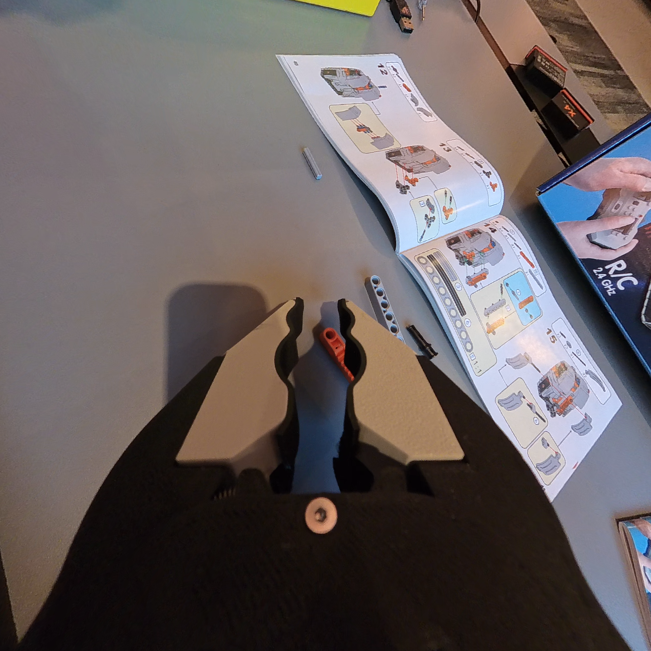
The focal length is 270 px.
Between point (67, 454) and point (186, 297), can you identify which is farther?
point (186, 297)

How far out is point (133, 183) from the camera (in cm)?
14.6

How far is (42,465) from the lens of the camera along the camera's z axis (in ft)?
0.34

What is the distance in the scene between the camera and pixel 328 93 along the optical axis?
0.704 ft

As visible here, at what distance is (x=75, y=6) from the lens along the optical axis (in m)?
0.17

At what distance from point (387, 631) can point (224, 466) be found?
1.63 inches

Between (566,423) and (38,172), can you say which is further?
(566,423)

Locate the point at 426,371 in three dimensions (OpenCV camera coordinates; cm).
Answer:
(3.3, 1.5, 8.8)

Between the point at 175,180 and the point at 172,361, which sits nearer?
the point at 172,361

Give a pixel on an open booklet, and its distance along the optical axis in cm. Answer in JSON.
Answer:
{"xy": [458, 246], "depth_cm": 20.2}

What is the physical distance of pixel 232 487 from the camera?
0.06 meters

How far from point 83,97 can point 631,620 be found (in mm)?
440

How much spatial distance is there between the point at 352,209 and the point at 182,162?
0.353 feet

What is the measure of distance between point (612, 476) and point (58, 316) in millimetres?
348

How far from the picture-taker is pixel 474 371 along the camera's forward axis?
17.8 centimetres

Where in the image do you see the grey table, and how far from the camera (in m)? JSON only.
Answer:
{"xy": [141, 158], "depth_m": 0.151}

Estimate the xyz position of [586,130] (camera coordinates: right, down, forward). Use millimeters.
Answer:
(341, -254, 356)

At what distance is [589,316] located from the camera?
242 mm

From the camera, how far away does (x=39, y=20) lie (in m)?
0.15
